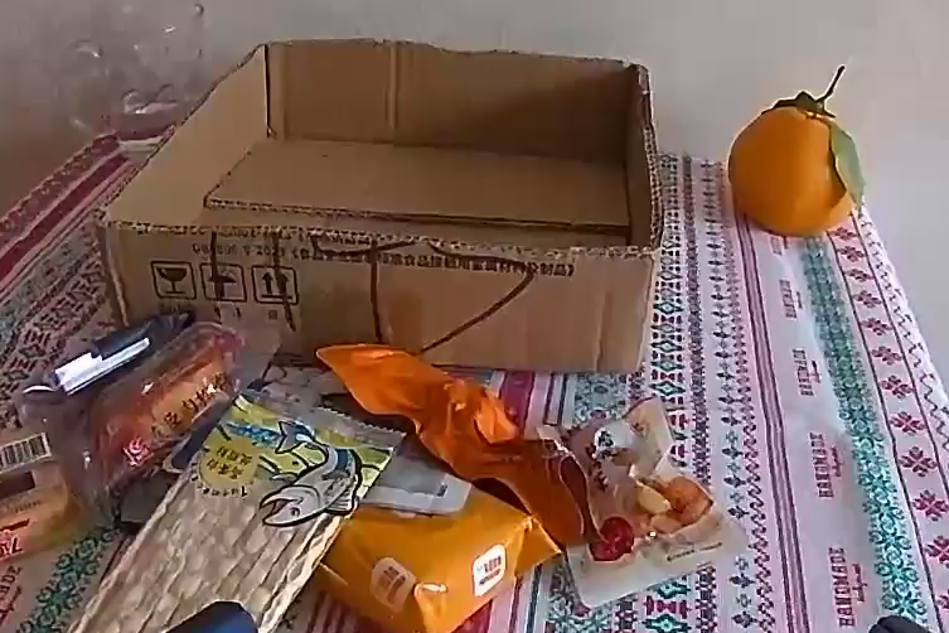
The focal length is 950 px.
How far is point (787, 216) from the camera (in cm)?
56.2
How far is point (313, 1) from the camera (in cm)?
59.9
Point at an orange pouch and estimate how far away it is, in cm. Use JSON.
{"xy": [432, 570], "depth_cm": 29.6}
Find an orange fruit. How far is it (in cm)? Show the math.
Pixel: (798, 173)
Endpoints: (782, 98), (805, 238)
Apparent span = √((805 - 782)² + (238 - 98)²) = 142 px
True span ≈ 8.8 cm
Distance = focal length · true span / apparent span = 950 · 8.8 / 142 = 58.9 cm
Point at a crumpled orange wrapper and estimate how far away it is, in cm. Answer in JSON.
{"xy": [458, 419], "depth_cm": 35.1}
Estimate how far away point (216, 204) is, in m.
0.510
